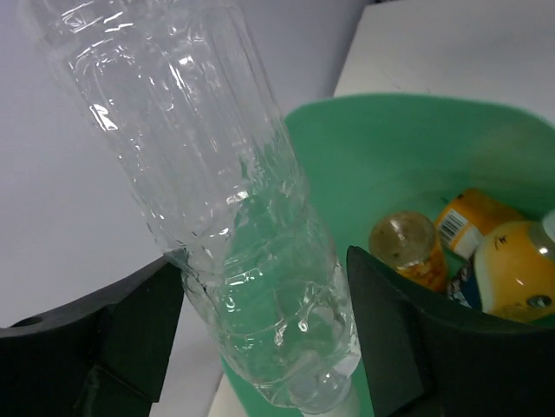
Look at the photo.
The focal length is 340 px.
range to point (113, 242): 50 cm
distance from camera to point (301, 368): 15 cm
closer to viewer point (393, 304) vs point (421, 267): point (393, 304)
